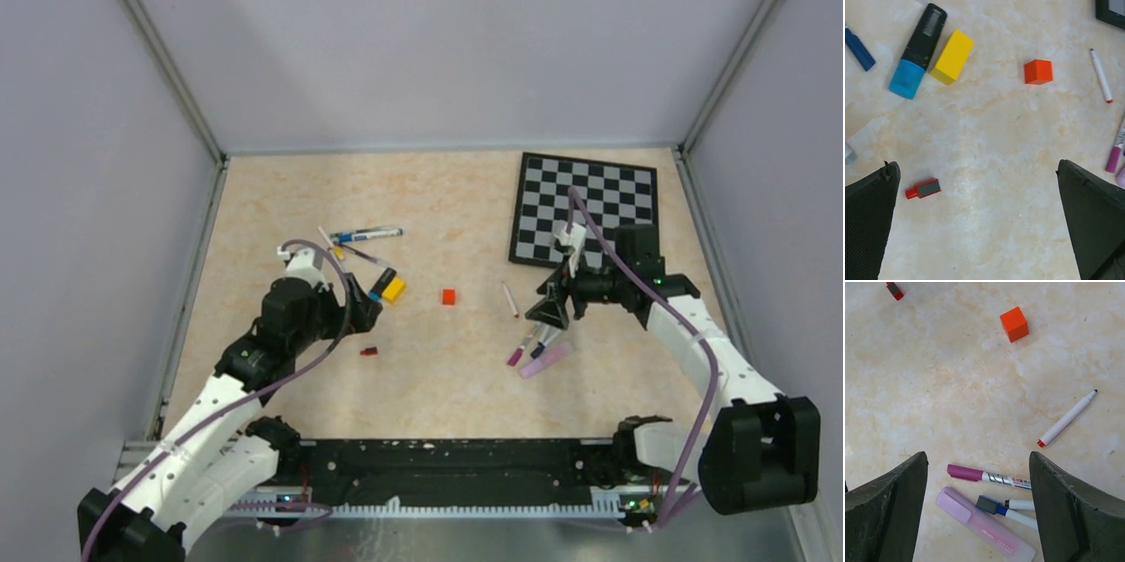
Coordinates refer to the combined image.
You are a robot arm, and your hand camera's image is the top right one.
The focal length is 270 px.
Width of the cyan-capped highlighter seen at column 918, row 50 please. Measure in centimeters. 2.7 centimeters
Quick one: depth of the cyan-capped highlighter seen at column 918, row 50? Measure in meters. 0.265 meters
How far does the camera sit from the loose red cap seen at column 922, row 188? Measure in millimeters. 260 millimeters
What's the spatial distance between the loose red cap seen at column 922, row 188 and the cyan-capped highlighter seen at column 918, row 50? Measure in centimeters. 13.7 centimeters
